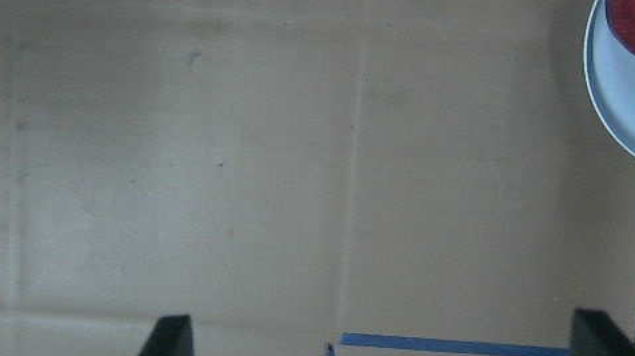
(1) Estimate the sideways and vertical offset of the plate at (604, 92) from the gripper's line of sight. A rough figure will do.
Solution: About 179 mm to the right and 38 mm up.
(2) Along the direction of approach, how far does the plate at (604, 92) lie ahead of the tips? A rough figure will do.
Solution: It's 285 mm.
